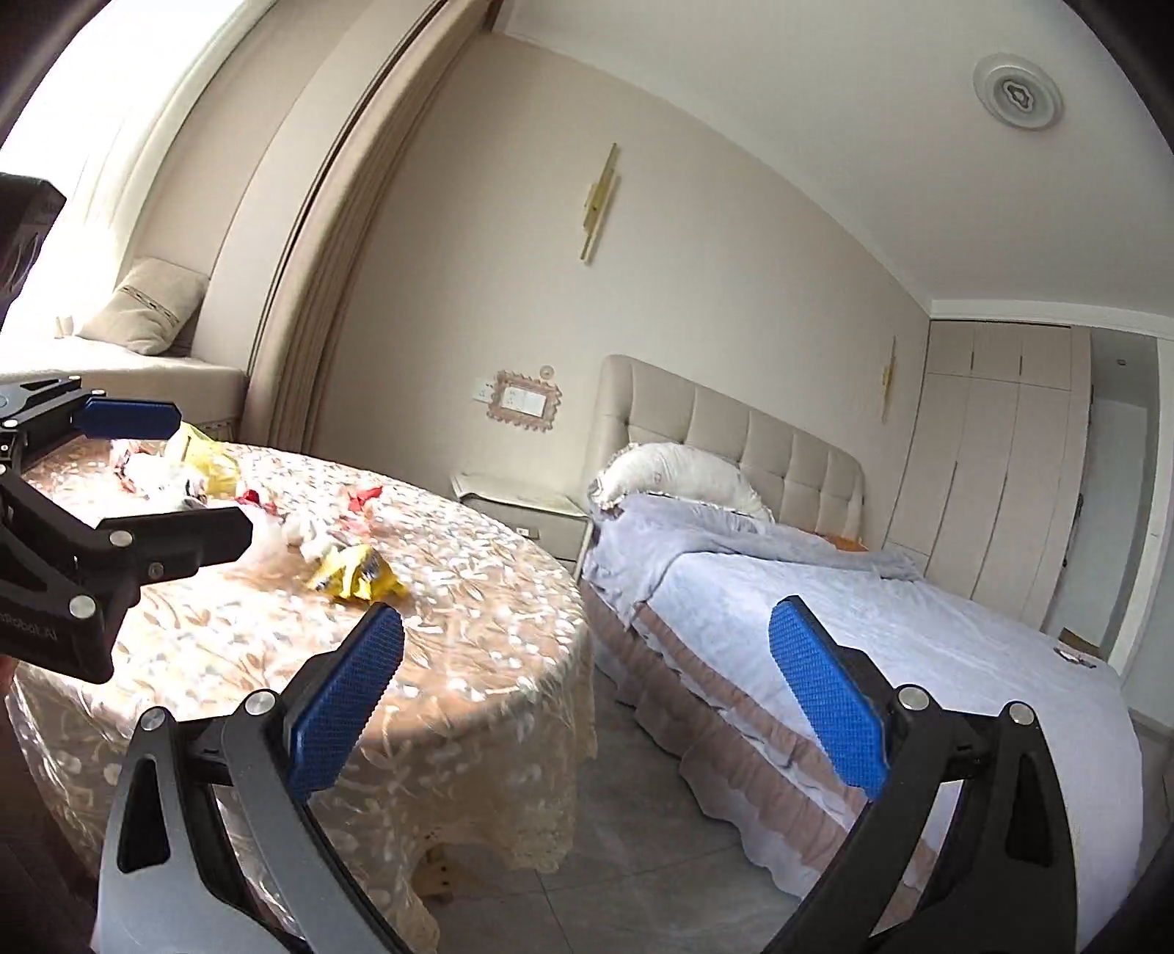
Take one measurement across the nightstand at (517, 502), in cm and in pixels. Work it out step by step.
Actual span ≈ 49.7 cm
Edge pixels: (474, 474), (584, 545)
Span in pixels = √((584 - 474)² + (545 - 474)²) = 131 px
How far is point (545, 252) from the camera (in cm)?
167.3
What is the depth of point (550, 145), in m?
1.559
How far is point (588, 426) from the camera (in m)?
1.891
